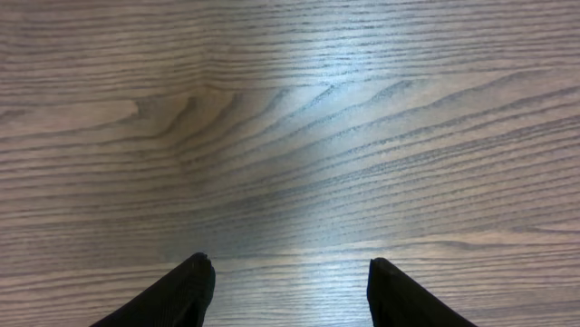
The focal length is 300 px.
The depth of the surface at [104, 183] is 0.208 m.
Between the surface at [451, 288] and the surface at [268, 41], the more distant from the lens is the surface at [451, 288].
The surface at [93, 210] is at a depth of 0.212 m.
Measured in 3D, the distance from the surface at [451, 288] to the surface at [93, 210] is 0.288 m.
